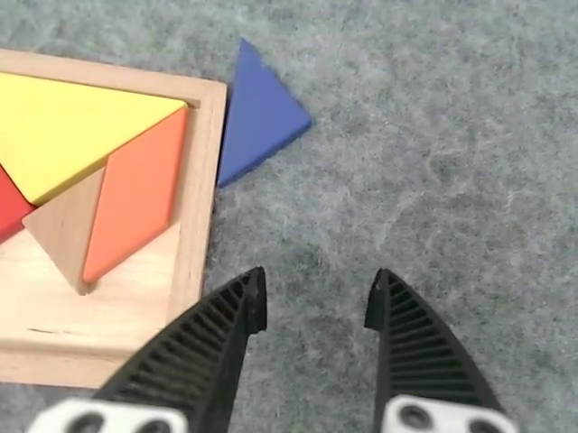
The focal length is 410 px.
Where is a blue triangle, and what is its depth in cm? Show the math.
Position in the image: (257, 113)
Edges: (227, 112), (310, 126)
Size in pixels = sqrt((310 - 227)**2 + (126 - 112)**2) = 84 px
True size ~ 3.5 cm
Distance = focal length * true size / size in pixels = 410 * 3.5 / 84 = 17.1 cm
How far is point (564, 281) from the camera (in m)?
0.18
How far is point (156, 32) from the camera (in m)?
0.18
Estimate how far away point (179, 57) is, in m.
0.18
